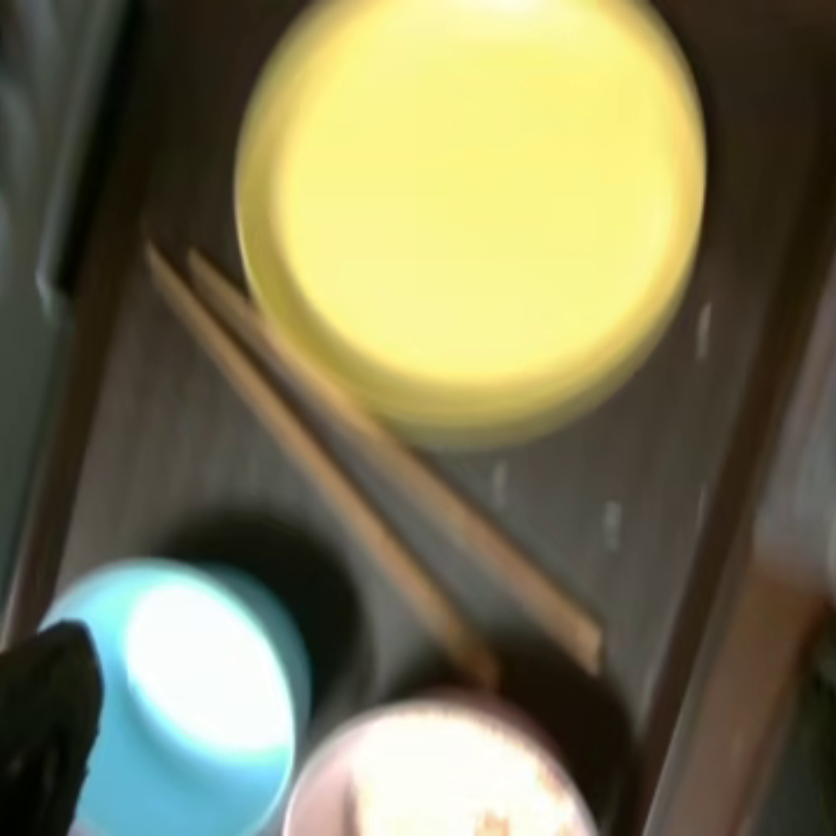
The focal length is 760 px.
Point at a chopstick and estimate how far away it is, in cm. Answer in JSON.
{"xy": [451, 628], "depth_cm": 31.5}
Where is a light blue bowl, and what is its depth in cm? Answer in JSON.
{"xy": [203, 658], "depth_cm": 33.9}
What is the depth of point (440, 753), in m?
0.30
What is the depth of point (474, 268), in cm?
30.8
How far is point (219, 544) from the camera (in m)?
0.34
